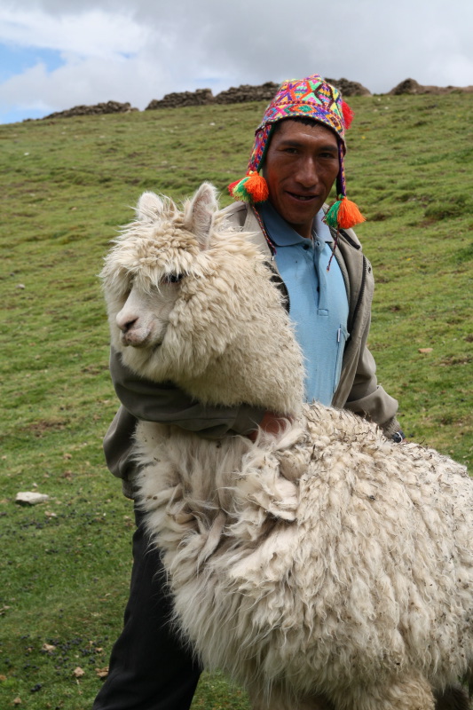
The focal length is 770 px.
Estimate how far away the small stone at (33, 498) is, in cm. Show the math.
Opposite edges: (15, 498), (48, 498)
True size ≈ 27.8 cm
Apparent size = 48 − 15 = 33 px
Distance = focal length × true size ÷ apparent size = 770 × 27.8 ÷ 33 = 648.7 cm
